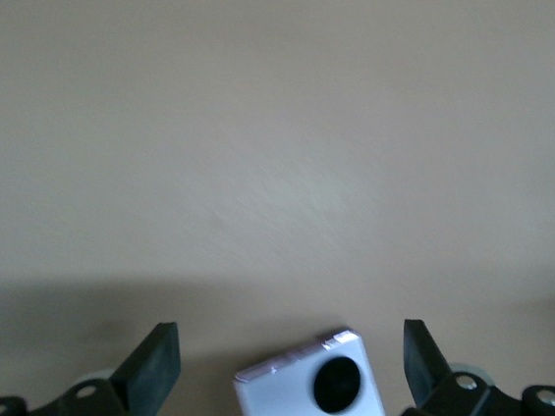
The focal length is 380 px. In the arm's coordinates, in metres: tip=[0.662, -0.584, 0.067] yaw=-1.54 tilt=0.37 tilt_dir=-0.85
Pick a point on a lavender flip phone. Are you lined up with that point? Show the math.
Lavender flip phone: at (305, 388)
Going straight down, the gripper lands at: (268, 303)
Error right in the image ≈ 0.020 m
Error up in the image ≈ -0.048 m
Image right, in the arm's axes = (cos(yaw), sin(yaw)) = (cos(-1.54), sin(-1.54)) = (0.031, -1.000)
Image up, in the arm's axes = (-sin(yaw), cos(yaw)) = (1.000, 0.031)
Move = error right × image right + error up × image up = 0.020 × (0.031, -1.000) + (-0.048) × (1.000, 0.031) = (-0.047, -0.021) m
Target = tip + move = (0.662, -0.584) + (-0.047, -0.021) = (0.615, -0.605) m
Length of the move = √((-0.047)² + (-0.021)²) = 0.051 m
Lined up (within 0.02 m)? 0.051 ≥ 0.02, so no
